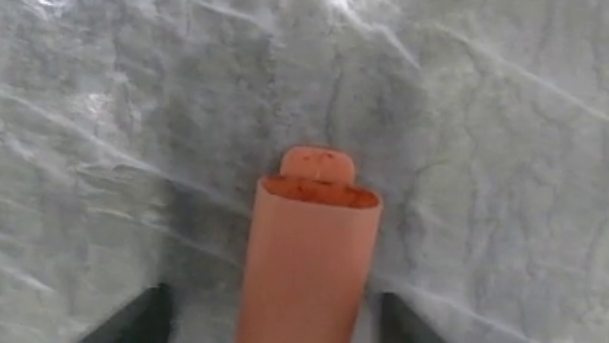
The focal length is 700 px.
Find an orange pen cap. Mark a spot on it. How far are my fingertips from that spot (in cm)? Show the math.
Where the fingertips would meet: pixel (275, 305), depth ≈ 14.9 cm
Orange pen cap: pixel (306, 276), depth ≈ 13.1 cm
Ahead = object depth - fingertip depth = 13.1 - 14.9 = -1.8 cm
Right of the fingertips ≈ 0.7 cm
Down from the fingertips ≈ -0.8 cm
Straight-line distance = √(ahead² + right² + down²) = √((-1.8)² + 0.7² + (-0.8)²) = 2.1 cm
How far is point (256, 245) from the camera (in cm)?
13.2
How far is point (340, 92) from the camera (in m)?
0.137
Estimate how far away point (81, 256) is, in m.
0.148
